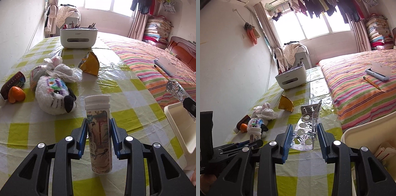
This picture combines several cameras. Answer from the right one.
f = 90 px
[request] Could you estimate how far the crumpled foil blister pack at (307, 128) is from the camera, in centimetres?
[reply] The crumpled foil blister pack at (307, 128) sits about 12.3 centimeters away.
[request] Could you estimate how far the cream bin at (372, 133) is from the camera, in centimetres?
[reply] The cream bin at (372, 133) sits about 15.8 centimeters away.
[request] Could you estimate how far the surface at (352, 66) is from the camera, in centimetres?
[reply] The surface at (352, 66) sits about 60.2 centimeters away.
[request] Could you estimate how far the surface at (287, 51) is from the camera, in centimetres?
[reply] The surface at (287, 51) sits about 198.6 centimeters away.
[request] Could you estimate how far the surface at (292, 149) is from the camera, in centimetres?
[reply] The surface at (292, 149) sits about 19.9 centimeters away.
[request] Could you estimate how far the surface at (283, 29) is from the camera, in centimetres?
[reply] The surface at (283, 29) sits about 225.0 centimeters away.
